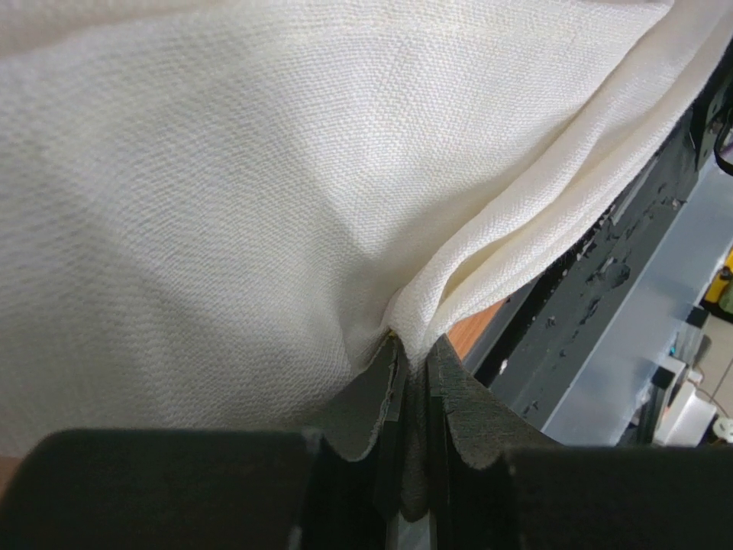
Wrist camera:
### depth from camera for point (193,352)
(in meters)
Roughly 0.097 meters from the viewpoint.

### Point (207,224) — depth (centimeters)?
Approximately 9.2 centimeters.

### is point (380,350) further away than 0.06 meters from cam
Yes.

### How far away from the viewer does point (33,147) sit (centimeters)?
About 6.8 centimeters from the camera.

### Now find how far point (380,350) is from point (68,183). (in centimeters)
Approximately 7.4 centimeters.

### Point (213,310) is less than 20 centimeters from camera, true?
Yes.

